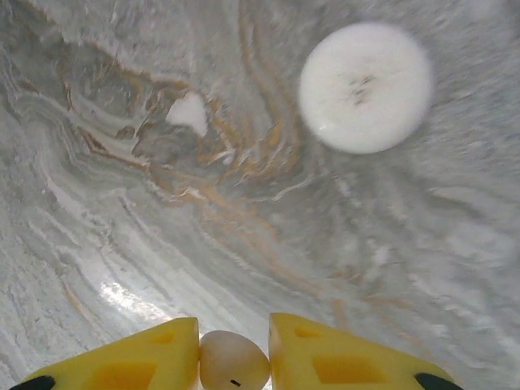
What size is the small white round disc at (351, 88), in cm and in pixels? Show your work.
Actual size ≈ 4.8 cm
Endpoints: (299, 88), (432, 88)
Size in pixels = 432 - 299 = 133 px
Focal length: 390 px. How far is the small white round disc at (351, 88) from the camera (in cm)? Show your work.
Distance from the camera = focal length * actual size / size in pixels = 390 * 4.8 / 133 = 14.1 cm
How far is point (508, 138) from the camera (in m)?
0.148
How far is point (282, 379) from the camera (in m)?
0.075
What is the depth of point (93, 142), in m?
0.197
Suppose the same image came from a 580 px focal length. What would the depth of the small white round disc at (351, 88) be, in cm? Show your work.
Distance from the camera = focal length * actual size / size in pixels = 580 * 4.8 / 133 = 20.9 cm
